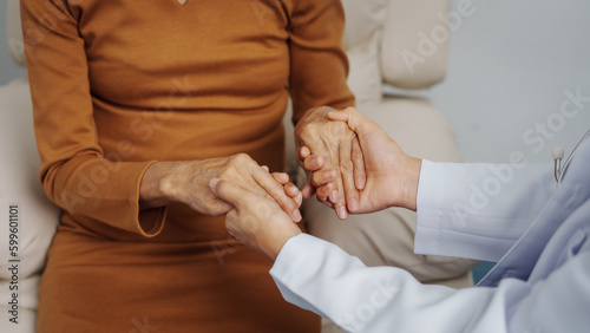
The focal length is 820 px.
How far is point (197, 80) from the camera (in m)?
1.150
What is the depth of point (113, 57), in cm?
110.8
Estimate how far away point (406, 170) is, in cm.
108.7
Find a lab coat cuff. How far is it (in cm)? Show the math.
Pixel: (428, 208)
Edge pixels: (426, 254), (432, 162)
Size in pixels = √((432 − 426)² + (254 − 162)²) = 92 px
True size ≈ 12.0 cm
Distance = focal length × true size ÷ size in pixels = 820 × 12.0 ÷ 92 = 107.0 cm
